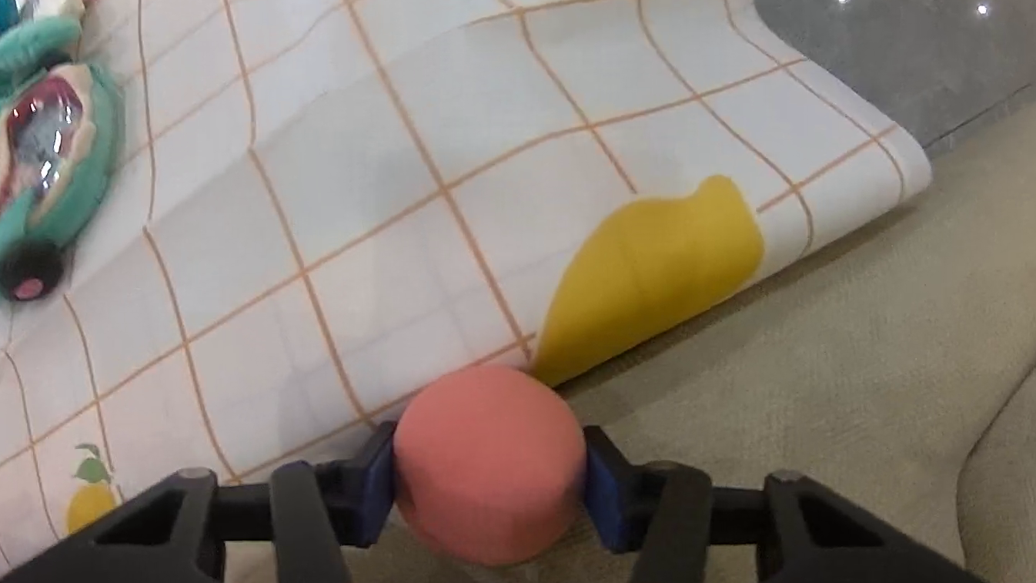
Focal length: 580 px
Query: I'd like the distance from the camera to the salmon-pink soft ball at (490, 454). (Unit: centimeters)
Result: 11.1 centimeters
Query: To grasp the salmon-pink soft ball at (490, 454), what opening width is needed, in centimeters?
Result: 3.9 centimeters
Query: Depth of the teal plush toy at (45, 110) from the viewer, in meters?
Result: 0.192 meters
